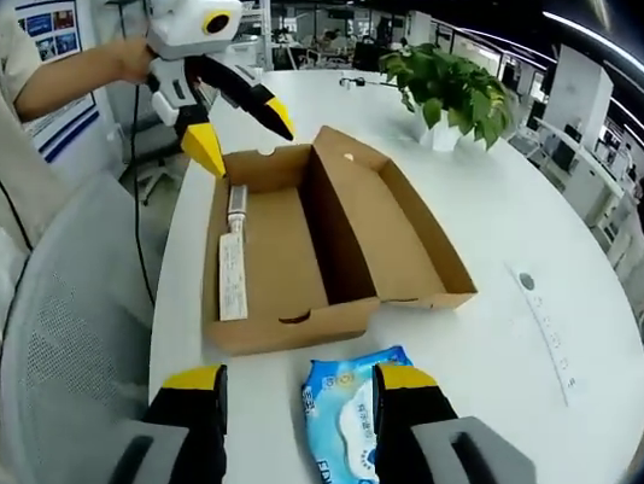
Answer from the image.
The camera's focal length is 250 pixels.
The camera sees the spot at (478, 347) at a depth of twenty-seven centimetres.
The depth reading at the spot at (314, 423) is eighteen centimetres.
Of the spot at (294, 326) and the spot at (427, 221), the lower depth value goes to the spot at (294, 326).
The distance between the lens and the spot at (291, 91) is ninety-seven centimetres.
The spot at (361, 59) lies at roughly two hundred twenty-nine centimetres from the camera.
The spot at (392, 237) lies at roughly thirty-two centimetres from the camera.
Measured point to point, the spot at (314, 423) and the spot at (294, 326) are nine centimetres apart.
